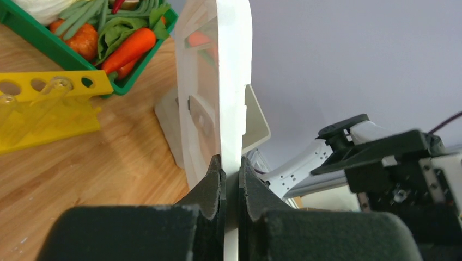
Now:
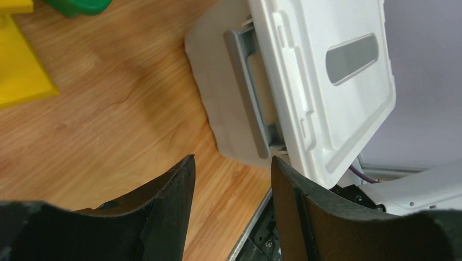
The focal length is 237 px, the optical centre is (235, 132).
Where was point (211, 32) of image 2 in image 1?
[169, 101]
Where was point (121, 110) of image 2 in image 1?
[126, 139]
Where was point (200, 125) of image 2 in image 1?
[165, 151]
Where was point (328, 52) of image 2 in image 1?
hidden
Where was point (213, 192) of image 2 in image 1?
[175, 188]
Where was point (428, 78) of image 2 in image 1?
[294, 122]
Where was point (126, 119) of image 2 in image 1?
[128, 144]
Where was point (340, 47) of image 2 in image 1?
hidden
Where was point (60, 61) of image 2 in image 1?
[100, 116]
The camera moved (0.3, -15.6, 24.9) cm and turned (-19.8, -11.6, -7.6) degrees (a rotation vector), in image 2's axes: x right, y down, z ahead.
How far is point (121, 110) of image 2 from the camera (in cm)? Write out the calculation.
Same point in image 1: (126, 139)
Lens distortion: small
Corrected for the turn = (126, 139) rotated by (19.8, 11.6, 7.6) degrees = (181, 45)
Disparity in y = 45 - 110 = -65 px
Pixels from centre = 45 - 132 = -87 px
Depth = (focal length × move down - pixels from centre × move ahead) / disparity = (237 × (-15.6) - (-87) × 24.9) / (-65) = (-3697.2 - (-2166.3)) / (-65) = -1530.9 / (-65) = 23.6 cm
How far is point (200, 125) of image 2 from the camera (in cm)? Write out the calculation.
Same point in image 1: (165, 151)
Lens distortion: small
Corrected for the turn = (165, 151) rotated by (19.8, 11.6, 7.6) degrees = (217, 62)
Disparity in y = 62 - 125 = -63 px
Pixels from centre = 62 - 132 = -70 px
Depth = (focal length × move down - pixels from centre × move ahead) / disparity = (237 × (-15.6) - (-70) × 24.9) / (-63) = (-3697.2 - (-1743)) / (-63) = -1954.2 / (-63) = 31.0 cm
